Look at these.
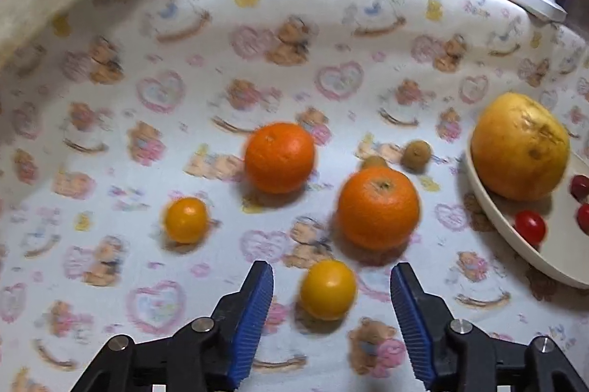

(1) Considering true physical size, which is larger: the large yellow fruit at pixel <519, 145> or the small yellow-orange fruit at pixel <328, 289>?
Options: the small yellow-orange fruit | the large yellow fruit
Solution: the large yellow fruit
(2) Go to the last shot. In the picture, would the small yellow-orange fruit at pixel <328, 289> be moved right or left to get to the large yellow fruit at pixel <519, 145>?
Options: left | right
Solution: right
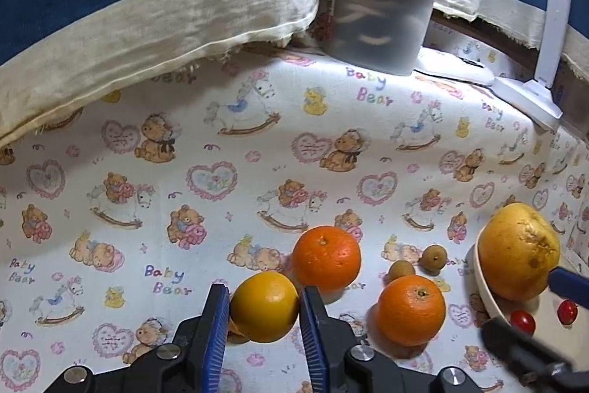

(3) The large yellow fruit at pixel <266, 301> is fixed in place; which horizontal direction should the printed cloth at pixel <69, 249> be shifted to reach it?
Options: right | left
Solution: right
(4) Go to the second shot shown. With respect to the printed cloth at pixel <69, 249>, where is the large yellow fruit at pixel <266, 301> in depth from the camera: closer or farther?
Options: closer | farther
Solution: closer
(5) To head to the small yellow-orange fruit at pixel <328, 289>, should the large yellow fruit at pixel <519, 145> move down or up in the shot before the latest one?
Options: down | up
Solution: down
